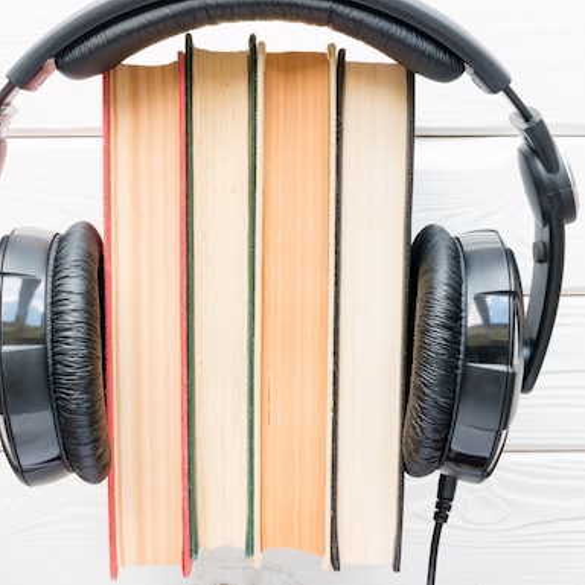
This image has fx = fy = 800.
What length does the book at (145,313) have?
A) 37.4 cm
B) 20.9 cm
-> B
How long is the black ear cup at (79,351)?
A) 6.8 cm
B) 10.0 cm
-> B
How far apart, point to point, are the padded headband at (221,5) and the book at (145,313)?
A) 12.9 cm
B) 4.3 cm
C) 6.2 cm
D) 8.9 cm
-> A
